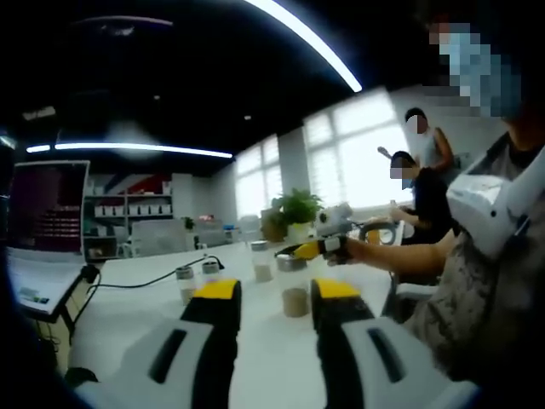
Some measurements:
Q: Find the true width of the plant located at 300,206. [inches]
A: about 11.1 in
